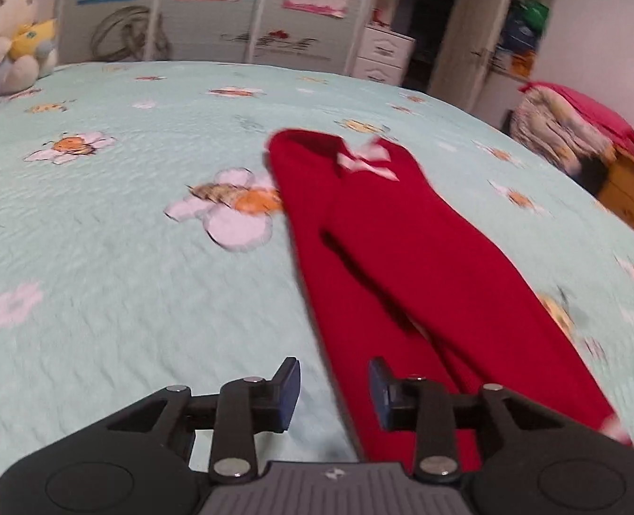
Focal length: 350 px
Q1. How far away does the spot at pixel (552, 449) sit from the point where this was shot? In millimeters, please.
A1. about 57 millimeters

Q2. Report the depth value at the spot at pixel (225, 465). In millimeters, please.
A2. about 63 millimeters

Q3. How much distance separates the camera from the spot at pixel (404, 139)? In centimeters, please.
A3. about 79.4 centimeters

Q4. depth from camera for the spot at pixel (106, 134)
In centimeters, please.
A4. about 54.1 centimeters

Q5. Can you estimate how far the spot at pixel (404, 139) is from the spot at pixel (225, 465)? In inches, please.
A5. about 32.8 inches

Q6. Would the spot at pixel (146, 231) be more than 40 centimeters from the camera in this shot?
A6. no

